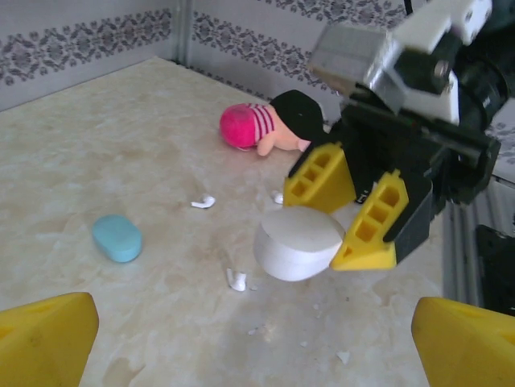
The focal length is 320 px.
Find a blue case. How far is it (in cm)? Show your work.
Position in the image: (117, 238)
Endpoints: (98, 218), (136, 257)
Span in the image = sqrt((136 - 98)^2 + (257 - 218)^2) = 54 px
Physical span ≈ 6.2 cm
Depth = focal length * physical span / span in the image = 320 * 6.2 / 54 = 36.7 cm
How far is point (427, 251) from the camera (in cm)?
45.9
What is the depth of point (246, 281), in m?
0.363
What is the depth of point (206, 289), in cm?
34.7
